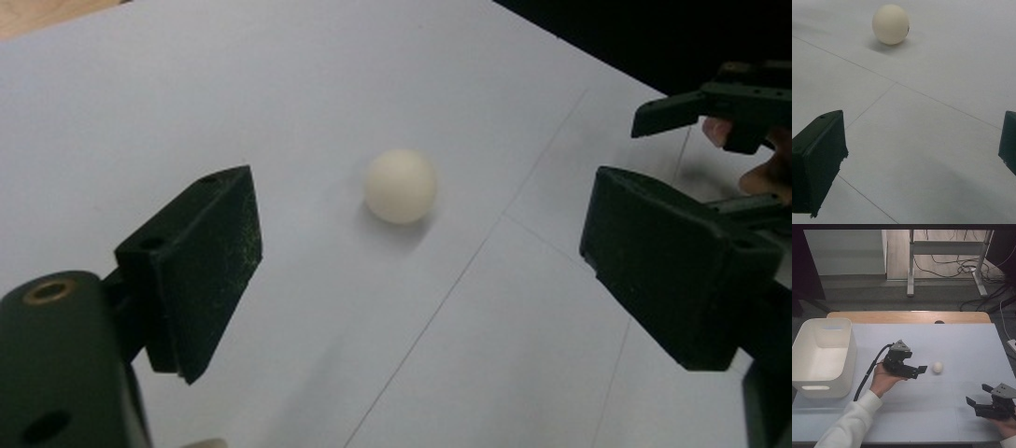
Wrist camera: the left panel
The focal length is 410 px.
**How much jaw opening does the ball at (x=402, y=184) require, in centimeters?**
3.8

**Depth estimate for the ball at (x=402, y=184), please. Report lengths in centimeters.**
20.1

